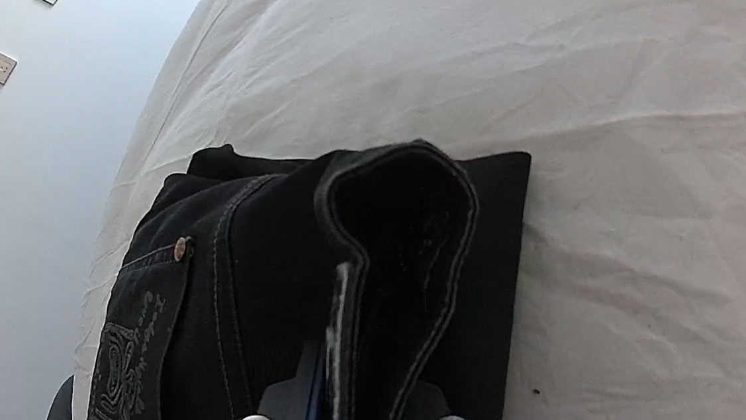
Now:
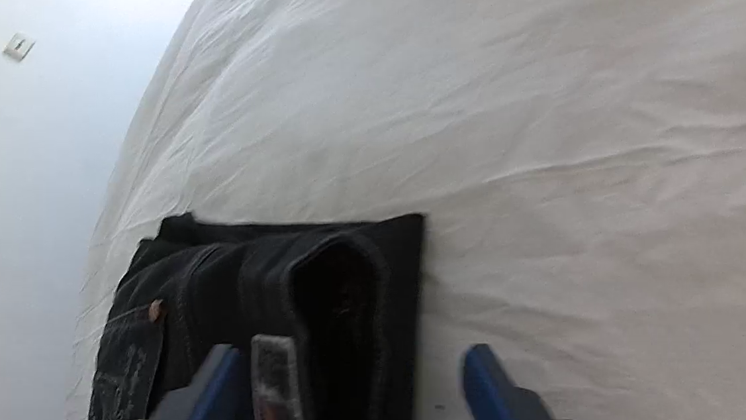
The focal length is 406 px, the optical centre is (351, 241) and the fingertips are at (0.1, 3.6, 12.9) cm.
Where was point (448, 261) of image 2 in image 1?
[556, 212]
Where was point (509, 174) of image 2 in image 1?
[625, 118]
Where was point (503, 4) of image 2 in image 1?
out of view
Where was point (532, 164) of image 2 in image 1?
[650, 110]
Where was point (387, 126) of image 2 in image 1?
[473, 57]
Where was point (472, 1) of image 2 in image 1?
out of view
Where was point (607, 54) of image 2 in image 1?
[716, 11]
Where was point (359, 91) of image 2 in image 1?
[436, 20]
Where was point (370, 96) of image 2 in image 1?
[449, 26]
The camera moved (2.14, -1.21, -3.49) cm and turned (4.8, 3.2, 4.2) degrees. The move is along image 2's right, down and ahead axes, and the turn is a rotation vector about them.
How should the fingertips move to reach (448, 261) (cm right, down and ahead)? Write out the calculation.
In image 1: (556, 212)
Lens distortion: too large to triangulate
Depth ≈ 16.4 cm
Right of the camera = (x − centre x) × depth / focal length = (448 − 351) × 16.4 / 406 = 3.9 cm
Down from the camera = (y − centre y) × depth / focal length = (261 − 241) × 16.4 / 406 = 0.8 cm
From the fingertips = (right, down, depth) − fingertips = (3.9, 0.8, 16.4) − (0.1, 3.6, 12.9) = (3.8, -2.8, 3.5) cm
If I closed now, would that point be between the fingertips? no
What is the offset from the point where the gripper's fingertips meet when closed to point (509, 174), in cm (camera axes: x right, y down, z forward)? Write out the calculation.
In image 1: (625, 118)
Lens distortion: too large to triangulate
Depth ≈ 15.8 cm
Right of the camera ≈ 6.6 cm
Down from the camera ≈ -2.8 cm
From the fingertips = (right, down, depth) − fingertips = (6.6, -2.8, 15.8) − (0.1, 3.6, 12.9) = (6.5, -6.4, 2.9) cm
If I closed now, would that point be between the fingertips? no
